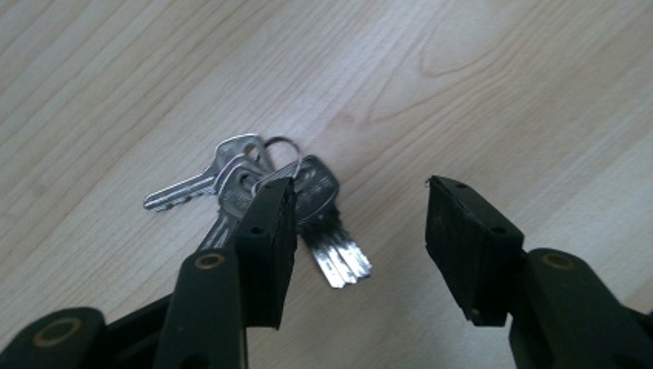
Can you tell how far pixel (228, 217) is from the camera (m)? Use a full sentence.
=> Pixel (228, 217) sits 0.130 m from the camera.
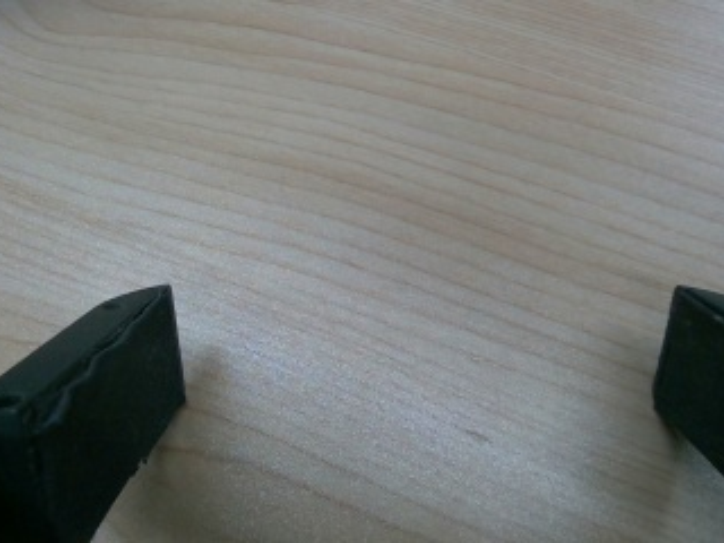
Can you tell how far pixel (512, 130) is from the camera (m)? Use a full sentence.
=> Pixel (512, 130) sits 0.123 m from the camera.
